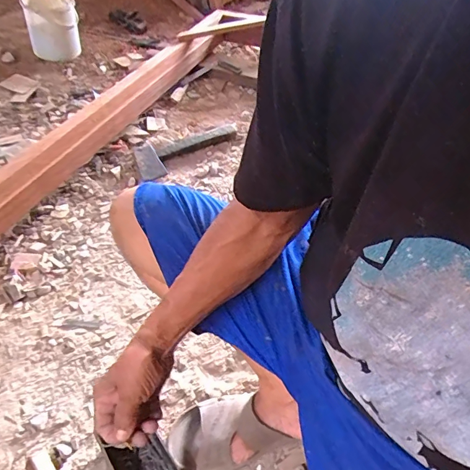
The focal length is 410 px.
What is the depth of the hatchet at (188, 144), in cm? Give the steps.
Opposite edges: (134, 160), (237, 133)
True span: about 31.5 cm
Apparent span = sqrt((237 - 134)^2 + (160 - 133)^2) = 106 px
Depth = focal length * true span / apparent span = 410 * 31.5 / 106 = 121.8 cm
